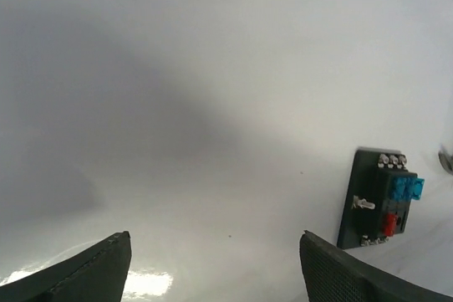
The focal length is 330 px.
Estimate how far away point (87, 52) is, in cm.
14.7
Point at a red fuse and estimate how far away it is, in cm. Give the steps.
Position in the image: (390, 219)
Opposite edges: (387, 235), (392, 213)
Size in pixels = √((392 - 387)² + (235 - 213)²) = 23 px
True size ≈ 1.9 cm
Depth = focal length · true size / size in pixels = 330 · 1.9 / 23 = 27.3 cm
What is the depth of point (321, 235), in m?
0.267
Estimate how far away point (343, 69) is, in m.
0.234
